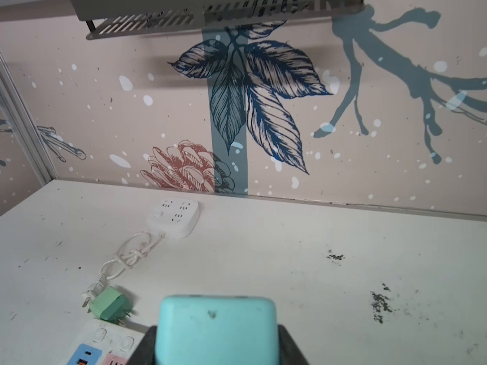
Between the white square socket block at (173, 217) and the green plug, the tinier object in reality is the green plug.
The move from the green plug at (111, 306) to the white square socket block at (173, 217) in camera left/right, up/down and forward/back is 6.6 cm right, 11.1 cm up and 14.2 cm forward.
